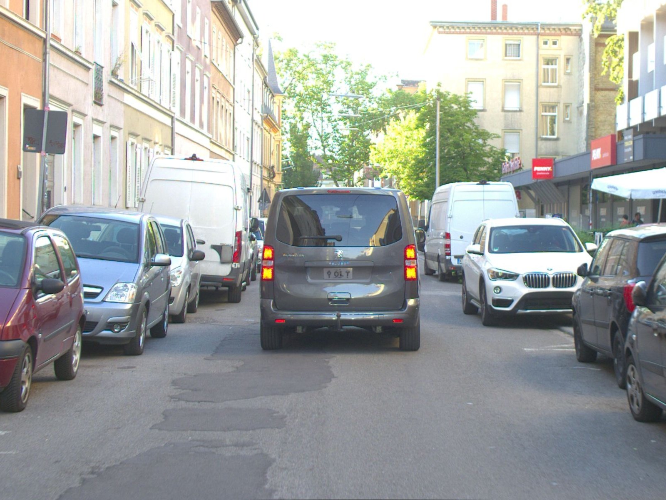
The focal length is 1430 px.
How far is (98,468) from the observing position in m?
8.92

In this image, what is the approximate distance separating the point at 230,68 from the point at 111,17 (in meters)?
29.5

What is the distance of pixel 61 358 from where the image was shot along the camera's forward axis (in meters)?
12.3

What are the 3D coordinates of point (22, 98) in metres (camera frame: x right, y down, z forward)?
(-5.68, -2.75, 26.20)

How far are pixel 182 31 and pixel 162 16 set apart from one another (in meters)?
5.89

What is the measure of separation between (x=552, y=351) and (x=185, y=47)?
33.6 metres

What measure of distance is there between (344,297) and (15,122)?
12.0 m

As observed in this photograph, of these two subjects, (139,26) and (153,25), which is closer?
(139,26)

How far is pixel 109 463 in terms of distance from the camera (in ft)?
29.7

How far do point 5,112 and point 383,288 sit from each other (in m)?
12.3

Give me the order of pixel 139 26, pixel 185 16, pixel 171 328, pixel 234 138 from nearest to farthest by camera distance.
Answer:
1. pixel 171 328
2. pixel 139 26
3. pixel 185 16
4. pixel 234 138

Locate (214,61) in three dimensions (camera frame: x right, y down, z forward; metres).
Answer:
(-4.86, -7.68, 58.48)

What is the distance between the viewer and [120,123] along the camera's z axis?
36.3 meters

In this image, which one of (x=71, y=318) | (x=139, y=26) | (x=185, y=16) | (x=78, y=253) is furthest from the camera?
(x=185, y=16)

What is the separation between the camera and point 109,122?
3478 centimetres

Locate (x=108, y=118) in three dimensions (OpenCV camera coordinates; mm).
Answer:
(-5456, -3179, 34782)

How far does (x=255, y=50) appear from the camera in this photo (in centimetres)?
7915

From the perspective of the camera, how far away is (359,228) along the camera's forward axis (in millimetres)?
15726

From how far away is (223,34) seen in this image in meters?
62.5

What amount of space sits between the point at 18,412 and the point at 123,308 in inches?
184

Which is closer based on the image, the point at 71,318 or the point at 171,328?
the point at 71,318

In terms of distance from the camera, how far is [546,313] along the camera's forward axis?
812 inches
